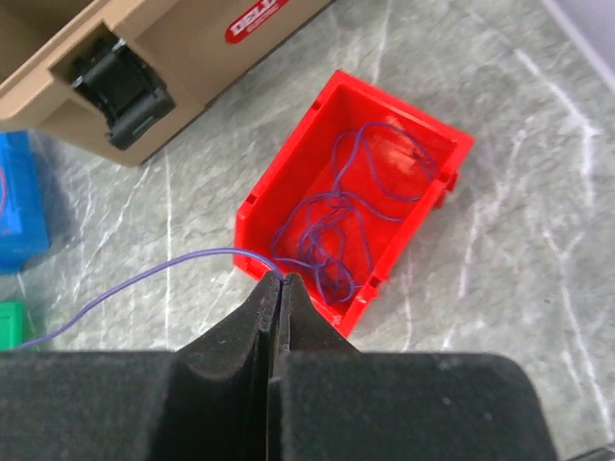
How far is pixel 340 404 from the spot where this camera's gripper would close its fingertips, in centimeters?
11.9

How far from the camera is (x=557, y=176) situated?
0.350 meters

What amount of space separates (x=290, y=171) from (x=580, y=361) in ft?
0.883

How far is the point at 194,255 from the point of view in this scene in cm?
40.5

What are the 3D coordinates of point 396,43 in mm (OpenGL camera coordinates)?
(86, 181, -404)

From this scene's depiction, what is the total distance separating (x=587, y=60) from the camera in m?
0.362

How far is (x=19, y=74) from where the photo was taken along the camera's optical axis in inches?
10.62

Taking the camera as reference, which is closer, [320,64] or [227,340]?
[227,340]

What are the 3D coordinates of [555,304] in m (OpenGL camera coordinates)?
(0.197, -0.059, -0.333)

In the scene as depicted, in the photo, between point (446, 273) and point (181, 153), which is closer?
point (446, 273)

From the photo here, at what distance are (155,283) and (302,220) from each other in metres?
0.164

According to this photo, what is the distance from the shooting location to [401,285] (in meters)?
0.362

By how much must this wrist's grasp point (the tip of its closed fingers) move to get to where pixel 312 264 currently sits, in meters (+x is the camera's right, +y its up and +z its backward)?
(0.014, -0.013, -0.227)

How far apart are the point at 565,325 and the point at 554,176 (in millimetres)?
122

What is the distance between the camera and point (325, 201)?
38.5cm

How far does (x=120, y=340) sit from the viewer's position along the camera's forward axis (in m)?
0.413

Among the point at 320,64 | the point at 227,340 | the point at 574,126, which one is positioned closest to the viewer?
the point at 227,340

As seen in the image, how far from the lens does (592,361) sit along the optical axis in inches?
12.65

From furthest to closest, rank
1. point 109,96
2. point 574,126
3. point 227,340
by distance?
1. point 574,126
2. point 109,96
3. point 227,340

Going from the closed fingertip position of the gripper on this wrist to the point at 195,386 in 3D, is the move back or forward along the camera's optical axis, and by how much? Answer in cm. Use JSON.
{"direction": "back", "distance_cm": 10.8}

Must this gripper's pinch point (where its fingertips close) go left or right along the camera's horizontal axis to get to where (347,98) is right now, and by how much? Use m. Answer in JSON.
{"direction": "right", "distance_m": 0.041}

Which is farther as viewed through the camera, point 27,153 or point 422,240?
point 27,153

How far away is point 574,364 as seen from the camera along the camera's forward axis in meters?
0.324

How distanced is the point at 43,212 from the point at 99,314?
0.415 ft

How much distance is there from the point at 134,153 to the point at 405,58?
28.1 cm

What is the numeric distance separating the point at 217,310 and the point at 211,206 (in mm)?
103

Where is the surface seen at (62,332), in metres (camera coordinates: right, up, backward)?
(-0.257, -0.107, -0.430)
